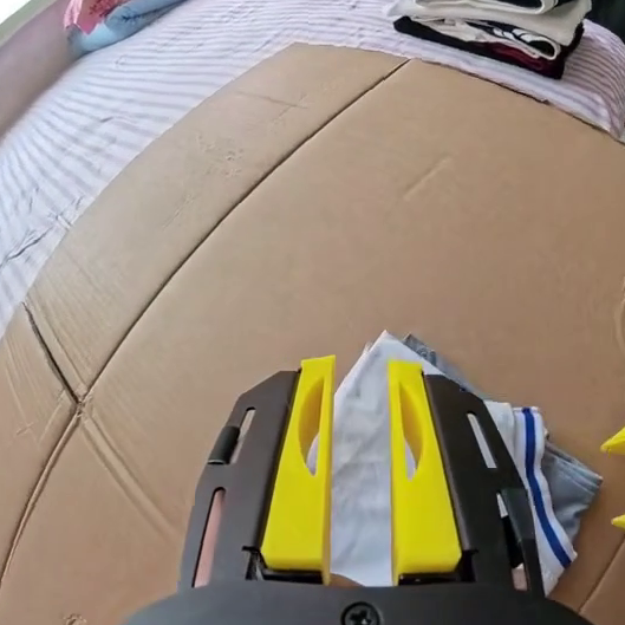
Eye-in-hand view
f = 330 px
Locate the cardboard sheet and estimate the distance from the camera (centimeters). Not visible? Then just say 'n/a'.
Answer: [441, 225], 30.3 cm
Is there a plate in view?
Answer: no
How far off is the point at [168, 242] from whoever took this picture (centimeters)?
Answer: 37.5 cm
